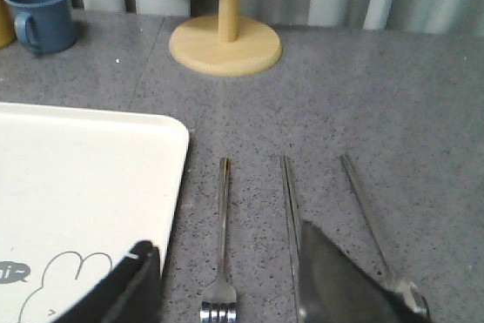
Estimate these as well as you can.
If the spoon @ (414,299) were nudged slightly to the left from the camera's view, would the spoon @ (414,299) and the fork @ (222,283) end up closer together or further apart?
Closer together
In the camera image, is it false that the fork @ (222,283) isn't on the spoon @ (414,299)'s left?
Yes
